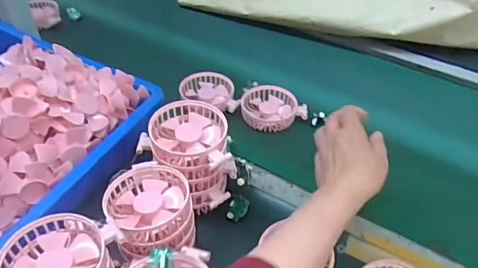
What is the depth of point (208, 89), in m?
0.696
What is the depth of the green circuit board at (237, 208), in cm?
54.0
